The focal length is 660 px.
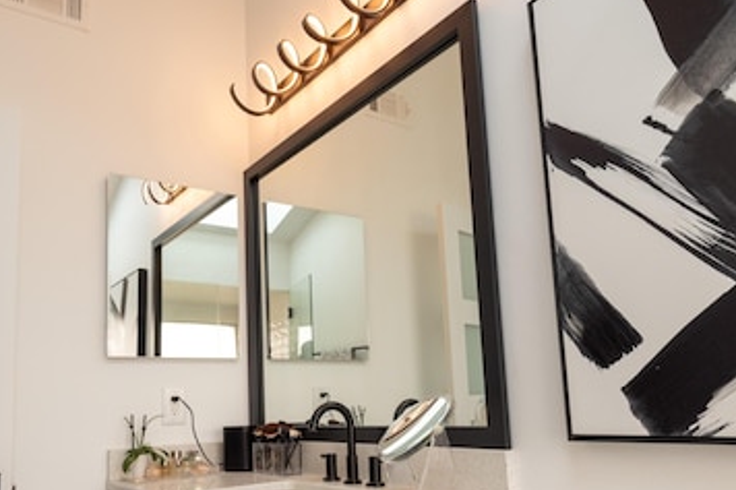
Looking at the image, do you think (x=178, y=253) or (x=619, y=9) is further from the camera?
(x=178, y=253)

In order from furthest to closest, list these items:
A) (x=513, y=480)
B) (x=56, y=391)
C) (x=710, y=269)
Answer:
(x=56, y=391)
(x=513, y=480)
(x=710, y=269)

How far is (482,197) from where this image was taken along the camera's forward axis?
5.15ft

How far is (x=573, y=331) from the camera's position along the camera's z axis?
1334 mm

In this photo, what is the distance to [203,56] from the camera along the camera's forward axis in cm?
262

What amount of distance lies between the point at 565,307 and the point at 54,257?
5.30ft

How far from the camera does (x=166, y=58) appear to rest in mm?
2514

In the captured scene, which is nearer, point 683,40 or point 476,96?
point 683,40

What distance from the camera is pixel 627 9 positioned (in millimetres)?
1331

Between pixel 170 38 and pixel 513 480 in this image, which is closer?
pixel 513 480

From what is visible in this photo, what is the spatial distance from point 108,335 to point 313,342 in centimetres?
68

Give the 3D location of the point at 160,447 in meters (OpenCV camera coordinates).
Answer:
(-0.71, 0.69, 2.15)

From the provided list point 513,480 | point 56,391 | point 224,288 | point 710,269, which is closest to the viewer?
point 710,269

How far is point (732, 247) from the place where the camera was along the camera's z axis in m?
1.12

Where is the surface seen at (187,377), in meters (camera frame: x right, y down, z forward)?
(-0.64, 0.47, 2.27)

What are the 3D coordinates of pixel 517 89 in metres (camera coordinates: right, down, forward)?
(0.34, -0.35, 1.56)

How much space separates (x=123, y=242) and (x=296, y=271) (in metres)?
0.61

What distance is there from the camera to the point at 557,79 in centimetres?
143

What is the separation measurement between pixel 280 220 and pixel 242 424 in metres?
0.76

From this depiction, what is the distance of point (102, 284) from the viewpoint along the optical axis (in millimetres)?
2167

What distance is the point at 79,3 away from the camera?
235 cm

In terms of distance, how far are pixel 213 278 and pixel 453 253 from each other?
1.08 meters

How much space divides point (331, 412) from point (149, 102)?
52.2 inches
